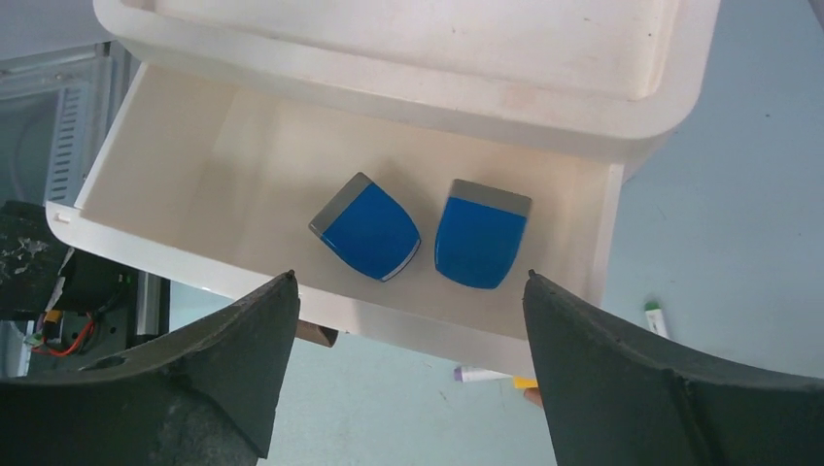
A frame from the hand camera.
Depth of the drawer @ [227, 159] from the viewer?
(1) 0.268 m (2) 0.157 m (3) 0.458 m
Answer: 1
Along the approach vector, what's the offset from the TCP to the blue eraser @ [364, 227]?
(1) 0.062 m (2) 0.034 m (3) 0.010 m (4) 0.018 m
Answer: 1
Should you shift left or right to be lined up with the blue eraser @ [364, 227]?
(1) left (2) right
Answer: 1
